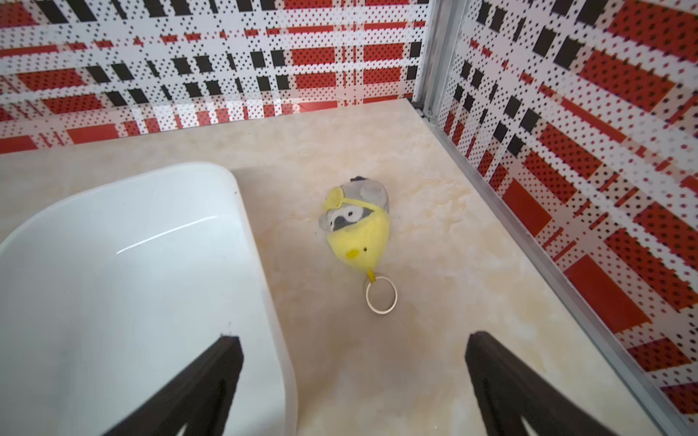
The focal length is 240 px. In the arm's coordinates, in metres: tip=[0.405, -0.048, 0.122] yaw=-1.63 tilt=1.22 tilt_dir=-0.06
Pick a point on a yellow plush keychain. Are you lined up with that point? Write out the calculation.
Yellow plush keychain: at (359, 233)
Going straight down, the gripper lands at: (351, 401)
Error right in the picture ≈ 0.006 m
Error up in the picture ≈ 0.101 m
Picture right, in the arm's axes = (cos(yaw), sin(yaw)) = (cos(-1.63), sin(-1.63)) = (-0.059, -0.998)
Picture up, in the arm's axes = (-sin(yaw), cos(yaw)) = (0.998, -0.059)
Move = error right × picture right + error up × picture up = 0.006 × (-0.059, -0.998) + 0.101 × (0.998, -0.059) = (0.100, -0.012) m
New position = tip + move = (0.405, -0.048) + (0.100, -0.012) = (0.505, -0.060) m
Distance to move = √(0.100² + (-0.012)²) = 0.101 m
Lined up (within 0.02 m)? 0.101 ≥ 0.02, so no
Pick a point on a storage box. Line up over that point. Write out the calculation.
Storage box: at (267, 304)
Going straight down, the gripper lands at: (351, 401)
Error right in the picture ≈ -0.052 m
Error up in the picture ≈ 0.037 m
Picture right, in the arm's axes = (cos(yaw), sin(yaw)) = (cos(-1.63), sin(-1.63)) = (-0.059, -0.998)
Picture up, in the arm's axes = (-sin(yaw), cos(yaw)) = (0.998, -0.059)
Move = error right × picture right + error up × picture up = -0.052 × (-0.059, -0.998) + 0.037 × (0.998, -0.059) = (0.040, 0.050) m
New position = tip + move = (0.405, -0.048) + (0.040, 0.050) = (0.445, 0.002) m
Distance to move = √(0.040² + 0.050²) = 0.064 m
Lined up before the move (within 0.02 m)? 0.064 ≥ 0.02, so no
